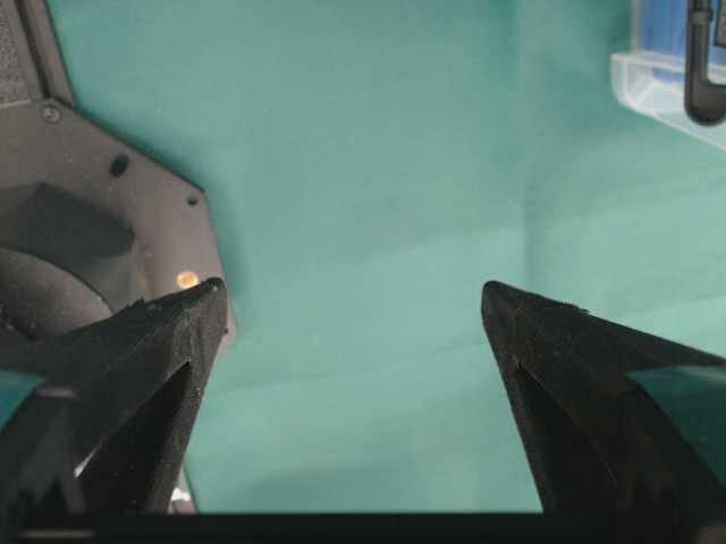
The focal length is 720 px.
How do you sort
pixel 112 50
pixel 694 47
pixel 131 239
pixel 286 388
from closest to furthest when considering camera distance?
pixel 694 47
pixel 112 50
pixel 131 239
pixel 286 388

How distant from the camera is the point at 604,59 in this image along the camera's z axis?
1.335 feet

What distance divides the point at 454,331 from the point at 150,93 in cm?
23.2

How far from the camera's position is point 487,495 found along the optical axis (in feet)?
1.719

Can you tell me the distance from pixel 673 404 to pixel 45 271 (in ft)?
1.018

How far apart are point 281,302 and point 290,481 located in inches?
5.41

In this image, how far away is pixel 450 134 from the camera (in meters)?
0.409

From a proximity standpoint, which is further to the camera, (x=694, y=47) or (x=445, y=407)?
(x=445, y=407)

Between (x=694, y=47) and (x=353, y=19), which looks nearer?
(x=694, y=47)

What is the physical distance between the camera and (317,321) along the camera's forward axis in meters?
0.443

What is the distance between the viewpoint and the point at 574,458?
0.422 feet

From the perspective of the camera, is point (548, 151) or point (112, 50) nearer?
point (112, 50)

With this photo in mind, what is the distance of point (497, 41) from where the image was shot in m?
0.393

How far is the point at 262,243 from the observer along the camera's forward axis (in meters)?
0.417

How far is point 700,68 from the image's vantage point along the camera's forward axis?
0.312m

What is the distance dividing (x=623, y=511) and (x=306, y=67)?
322 millimetres

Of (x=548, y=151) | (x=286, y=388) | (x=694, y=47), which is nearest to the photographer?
(x=694, y=47)

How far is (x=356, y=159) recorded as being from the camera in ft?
1.331

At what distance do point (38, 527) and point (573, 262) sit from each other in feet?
1.350

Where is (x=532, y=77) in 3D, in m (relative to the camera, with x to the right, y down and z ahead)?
(0.102, -0.106, 0.404)

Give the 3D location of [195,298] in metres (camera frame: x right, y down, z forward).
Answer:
(-0.031, 0.006, 0.145)

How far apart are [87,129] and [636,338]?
0.312 meters

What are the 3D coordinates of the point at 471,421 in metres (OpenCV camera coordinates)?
(0.082, 0.106, 0.494)
